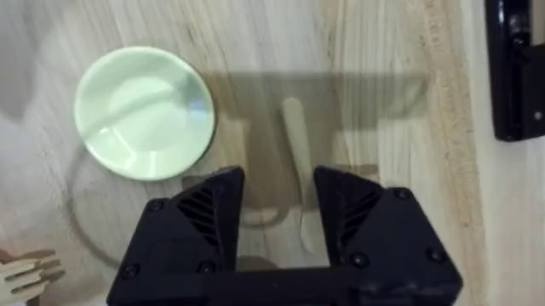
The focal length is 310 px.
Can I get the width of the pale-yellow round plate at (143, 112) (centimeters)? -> Roughly 8.1 centimeters.
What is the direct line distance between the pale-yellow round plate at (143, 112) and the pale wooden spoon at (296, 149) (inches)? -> Around 3.9 inches, point to point.
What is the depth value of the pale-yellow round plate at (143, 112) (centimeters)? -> Roughly 19.0 centimeters from the viewpoint.
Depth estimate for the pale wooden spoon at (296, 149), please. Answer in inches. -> It's 8.2 inches away.
